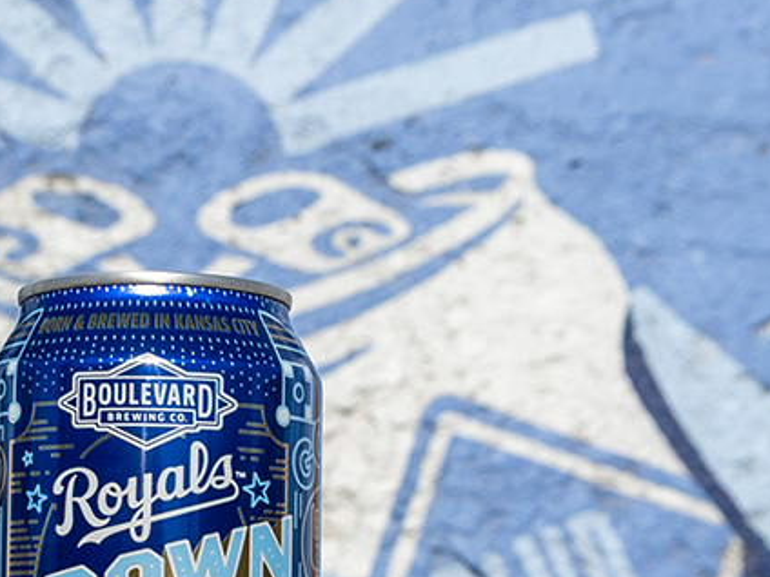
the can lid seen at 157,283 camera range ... 0.36 meters
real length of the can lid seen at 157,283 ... 0.05 meters
